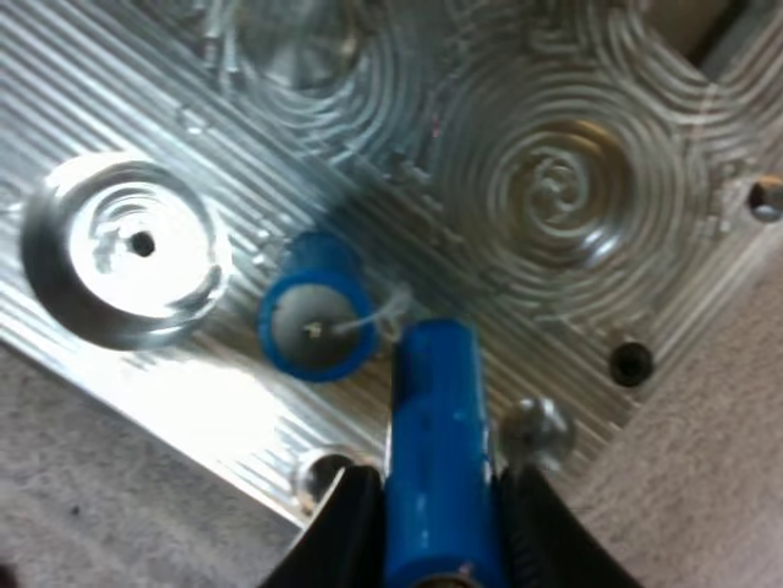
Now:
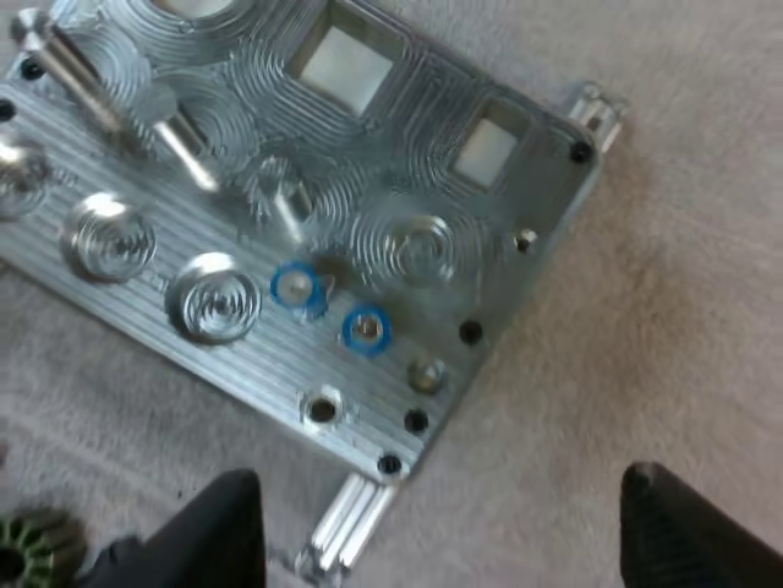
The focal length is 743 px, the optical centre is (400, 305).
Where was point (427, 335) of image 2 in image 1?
[546, 360]
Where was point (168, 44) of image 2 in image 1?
out of view
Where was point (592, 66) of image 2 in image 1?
out of view
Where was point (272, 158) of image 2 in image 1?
out of view
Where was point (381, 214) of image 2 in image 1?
[490, 105]
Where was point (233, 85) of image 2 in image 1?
out of view
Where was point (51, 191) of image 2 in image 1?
out of view
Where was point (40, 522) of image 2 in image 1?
out of view
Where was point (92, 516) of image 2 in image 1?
out of view
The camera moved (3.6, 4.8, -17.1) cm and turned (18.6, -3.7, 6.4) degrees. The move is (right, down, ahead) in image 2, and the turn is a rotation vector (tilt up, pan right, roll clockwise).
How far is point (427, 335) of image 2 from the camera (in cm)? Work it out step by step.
In image 1: (546, 360)
Lens distortion: small
Corrected for the turn = (546, 360) rotated by (-18.6, 3.7, -6.4) degrees = (631, 598)
Disparity in y = 598 − 335 = 263 px
Pixels from centre = 598 − 305 = 293 px
Depth = (focal length × move down − pixels from centre × move ahead) ÷ disparity = (743 × 4.8 − 293 × (-17.1)) ÷ 263 = (3566.4 − (-5010.3)) ÷ 263 = 8576.7 ÷ 263 = 32.6 cm
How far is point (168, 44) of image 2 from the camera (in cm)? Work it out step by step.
In image 1: out of view, so can't triangulate
Estimated depth ≈ 33.6 cm
